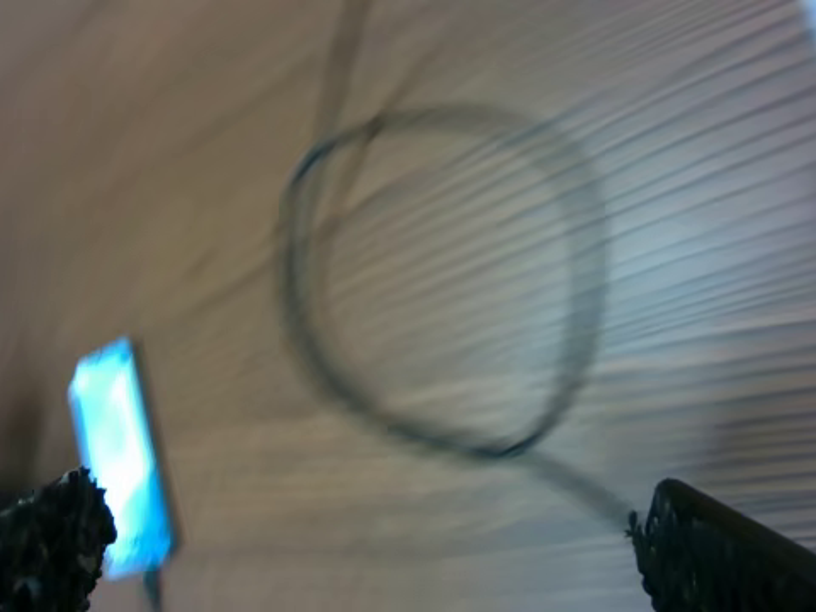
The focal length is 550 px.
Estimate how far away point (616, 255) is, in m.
0.255
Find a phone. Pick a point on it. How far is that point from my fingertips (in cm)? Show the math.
Where the fingertips would meet: at (381, 506), depth: about 9.5 cm
Phone: at (118, 451), depth: about 40.8 cm
Forward = object depth - fingertip depth = 40.8 - 9.5 = 31.3 cm
Right of the fingertips: about -19.6 cm
Down from the fingertips: about 7.5 cm
Distance = sqrt(forward^2 + right^2 + down^2) = sqrt(31.3^2 + (-19.6)^2 + 7.5^2) = 37.7 cm
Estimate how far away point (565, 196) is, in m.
0.267
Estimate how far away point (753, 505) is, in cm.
22.5
